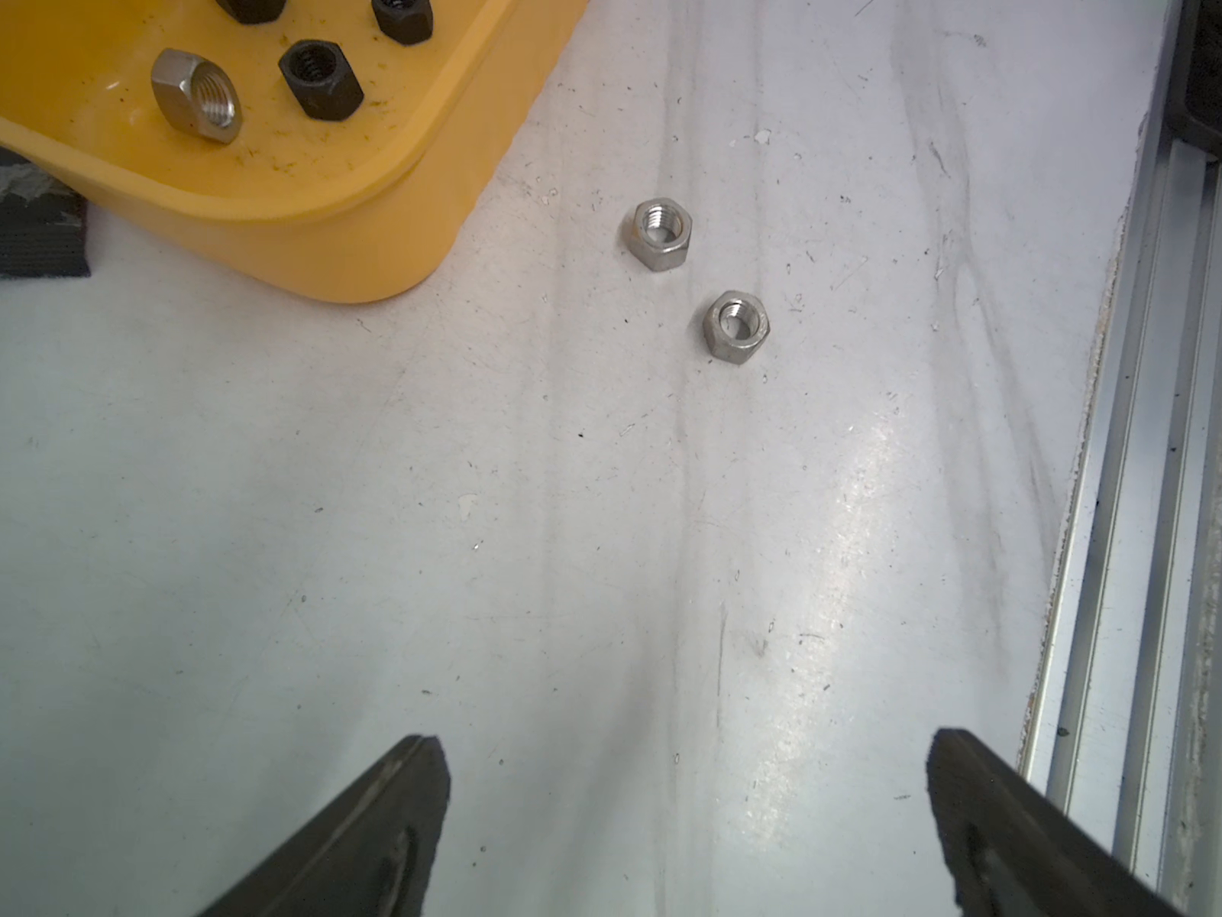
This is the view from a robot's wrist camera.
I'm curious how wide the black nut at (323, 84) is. Something like 0.9 inches.
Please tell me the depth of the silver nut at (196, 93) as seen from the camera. About 7.1 inches.
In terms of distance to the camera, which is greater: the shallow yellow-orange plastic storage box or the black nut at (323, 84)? The black nut lies farther out.
